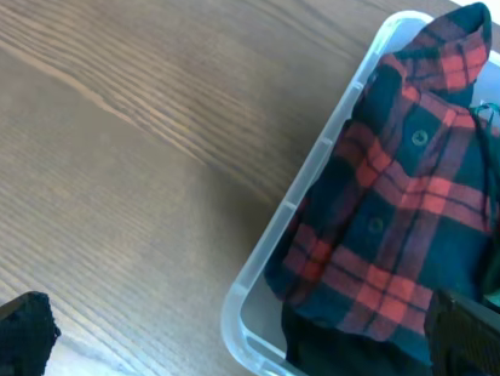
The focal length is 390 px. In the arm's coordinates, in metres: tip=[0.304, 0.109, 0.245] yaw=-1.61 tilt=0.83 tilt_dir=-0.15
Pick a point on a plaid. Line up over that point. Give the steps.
Plaid: at (385, 241)
Where the gripper would land: (194, 321)
Error right in the image ≈ 0.115 m
Error up in the image ≈ 0.047 m
Image right, in the arm's axes = (cos(yaw), sin(yaw)) = (cos(-1.61), sin(-1.61)) = (-0.039, -0.999)
Image up, in the arm's axes = (-sin(yaw), cos(yaw)) = (0.999, -0.039)
Move = error right × image right + error up × image up = 0.115 × (-0.039, -0.999) + 0.047 × (0.999, -0.039) = (0.042, -0.117) m
New position = tip + move = (0.304, 0.109) + (0.042, -0.117) = (0.346, -0.008) m
Distance to move = √(0.042² + (-0.117)²) = 0.124 m
Already lined up (within 0.02 m)? 0.124 ≥ 0.02, so no
